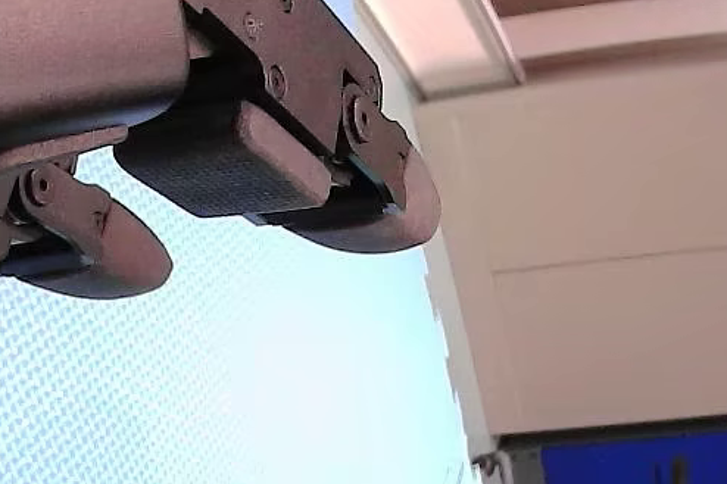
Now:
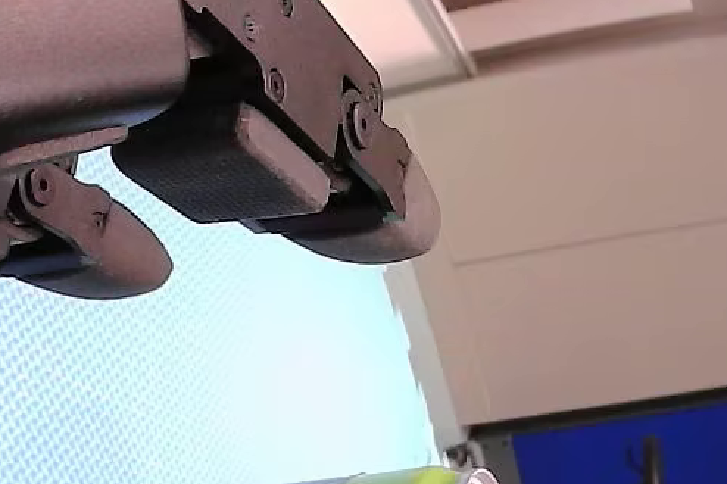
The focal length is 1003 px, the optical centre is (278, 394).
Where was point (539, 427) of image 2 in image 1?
[569, 441]
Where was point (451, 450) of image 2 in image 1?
[479, 459]
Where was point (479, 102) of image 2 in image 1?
[527, 110]
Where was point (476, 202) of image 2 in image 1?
[519, 210]
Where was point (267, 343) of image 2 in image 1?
[301, 342]
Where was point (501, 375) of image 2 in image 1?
[534, 387]
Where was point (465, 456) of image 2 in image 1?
[494, 466]
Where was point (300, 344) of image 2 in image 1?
[336, 346]
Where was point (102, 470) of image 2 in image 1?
[116, 469]
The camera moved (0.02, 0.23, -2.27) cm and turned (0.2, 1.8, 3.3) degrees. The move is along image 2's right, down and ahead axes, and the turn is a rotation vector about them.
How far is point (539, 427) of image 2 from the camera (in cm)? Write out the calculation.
Match in image 1: (569, 441)
Lens distortion: too large to triangulate
Depth by eye ≈ 261.4 cm
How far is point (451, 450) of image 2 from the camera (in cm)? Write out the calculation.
Match in image 1: (479, 459)
Lens distortion: small
With the camera's turn undone = (479, 459) rotated by (-0.2, -1.8, -3.3) degrees = (450, 451)
Parallax in x = 450 - 451 = -1 px, too small to triangulate
Depth by eye ≈ 254.7 cm
